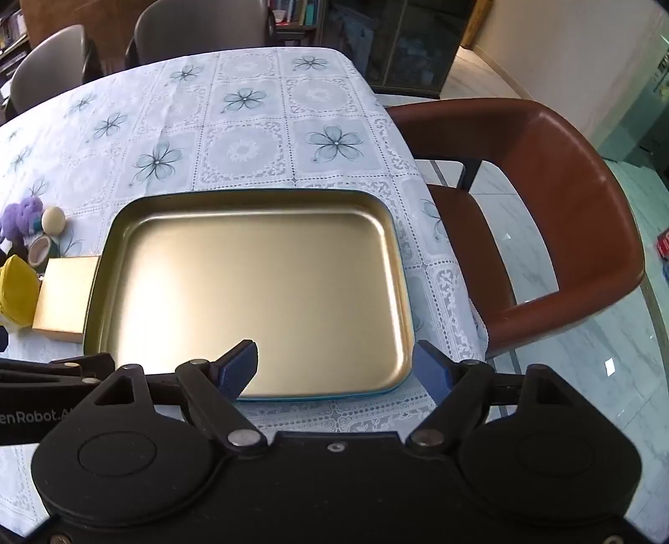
How far away does the surface at (x=265, y=85) sit from the point where this was shot? Measure in centimetres. Just the number.
46.0

Compute the depth of the surface at (x=233, y=48) in camera coordinates. Measure in centimetres. Just the number.
88.1

How far off is the surface at (x=358, y=275) from the surface at (x=213, y=122)? Measure in centimetres. Just the number.
31.7

Which one is closer up, the surface at (x=213, y=122) or the surface at (x=114, y=259)?
surface at (x=114, y=259)

